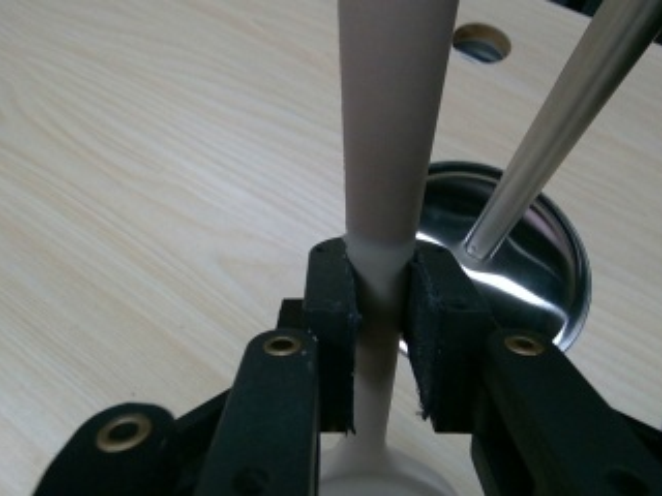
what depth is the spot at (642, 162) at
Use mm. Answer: 320 mm.
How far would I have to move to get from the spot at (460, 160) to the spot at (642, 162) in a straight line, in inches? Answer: 5.2 in.
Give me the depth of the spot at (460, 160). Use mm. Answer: 320 mm.
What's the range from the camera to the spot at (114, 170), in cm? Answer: 31.1 cm.
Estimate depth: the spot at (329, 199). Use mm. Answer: 303 mm.
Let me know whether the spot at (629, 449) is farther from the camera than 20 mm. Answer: Yes.
